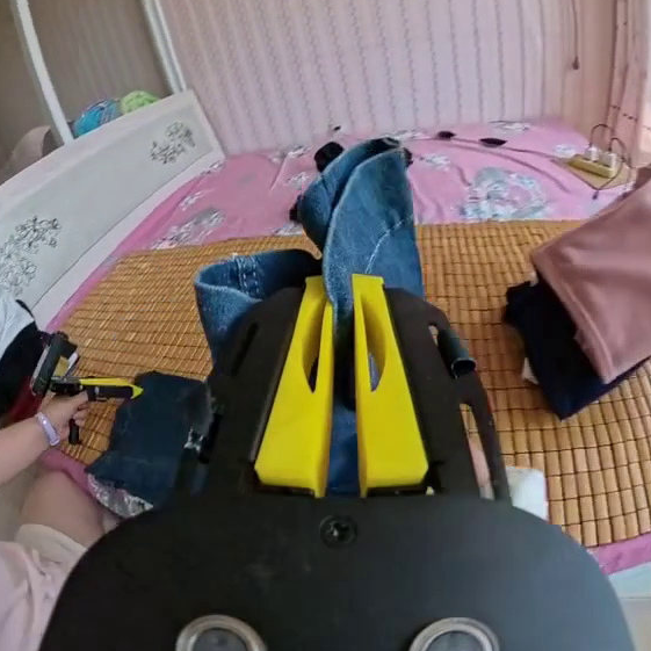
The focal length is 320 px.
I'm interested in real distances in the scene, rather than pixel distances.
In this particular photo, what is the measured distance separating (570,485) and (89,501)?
3.191ft

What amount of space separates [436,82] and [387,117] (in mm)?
358

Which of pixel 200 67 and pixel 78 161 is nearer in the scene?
pixel 78 161

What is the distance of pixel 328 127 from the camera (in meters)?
1.727

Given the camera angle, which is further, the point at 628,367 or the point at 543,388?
the point at 543,388

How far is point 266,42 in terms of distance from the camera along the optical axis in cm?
135.2

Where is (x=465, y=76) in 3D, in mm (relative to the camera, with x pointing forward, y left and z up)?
(1316, -761, 1327)

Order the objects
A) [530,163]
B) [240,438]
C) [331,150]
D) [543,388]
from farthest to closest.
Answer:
[331,150] → [530,163] → [543,388] → [240,438]

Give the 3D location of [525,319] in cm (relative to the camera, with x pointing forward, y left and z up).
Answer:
(51.8, -35.6, 0.1)

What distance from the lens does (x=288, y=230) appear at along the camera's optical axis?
1.106 metres

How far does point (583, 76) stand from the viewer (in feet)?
3.575

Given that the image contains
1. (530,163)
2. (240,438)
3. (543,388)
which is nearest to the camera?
(240,438)

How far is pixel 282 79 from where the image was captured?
5.006ft

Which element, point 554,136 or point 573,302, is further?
point 554,136

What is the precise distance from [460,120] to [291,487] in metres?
2.036

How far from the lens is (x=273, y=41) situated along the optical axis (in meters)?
1.343

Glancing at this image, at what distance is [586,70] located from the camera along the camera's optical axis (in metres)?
1.057

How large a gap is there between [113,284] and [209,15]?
62.08 inches

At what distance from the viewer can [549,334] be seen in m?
0.470

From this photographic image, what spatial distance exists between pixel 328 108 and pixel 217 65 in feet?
2.452

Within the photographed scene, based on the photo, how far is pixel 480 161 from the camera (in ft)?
3.739

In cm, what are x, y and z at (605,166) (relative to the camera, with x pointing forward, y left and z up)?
(86.5, -108.8, 57.4)

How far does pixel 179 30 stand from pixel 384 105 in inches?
53.18
